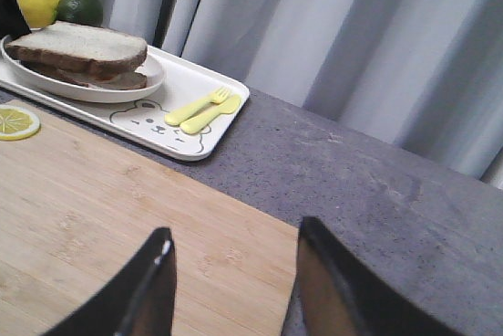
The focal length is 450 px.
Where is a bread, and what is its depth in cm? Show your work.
Pixel: (97, 52)
Opposite edges: (26, 35), (141, 64)
Span in the image = sqrt((141 - 26)**2 + (64 - 35)**2) = 119 px
Physical span ~ 13.9 cm
Distance from the camera = focal length * physical span / span in the image = 450 * 13.9 / 119 = 52.6 cm
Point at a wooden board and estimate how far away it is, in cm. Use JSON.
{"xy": [48, 211], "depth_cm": 34.4}
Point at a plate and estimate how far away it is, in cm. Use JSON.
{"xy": [152, 69], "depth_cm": 62.3}
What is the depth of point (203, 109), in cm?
60.1
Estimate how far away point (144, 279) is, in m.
0.09
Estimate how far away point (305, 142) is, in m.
0.62
